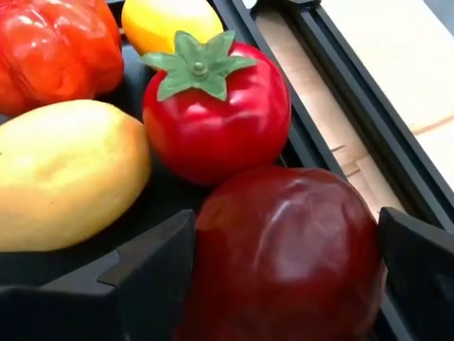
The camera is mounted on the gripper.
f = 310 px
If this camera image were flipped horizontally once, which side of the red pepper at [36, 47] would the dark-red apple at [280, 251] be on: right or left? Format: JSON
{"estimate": "left"}
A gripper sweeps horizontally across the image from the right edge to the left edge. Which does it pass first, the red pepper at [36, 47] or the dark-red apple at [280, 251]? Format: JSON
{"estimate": "the dark-red apple"}
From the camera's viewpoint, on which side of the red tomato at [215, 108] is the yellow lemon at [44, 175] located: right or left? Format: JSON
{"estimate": "left"}
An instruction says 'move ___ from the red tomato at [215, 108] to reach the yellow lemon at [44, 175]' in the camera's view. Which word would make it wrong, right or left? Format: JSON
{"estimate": "right"}
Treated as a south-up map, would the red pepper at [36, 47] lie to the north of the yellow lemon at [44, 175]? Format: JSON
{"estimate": "no"}
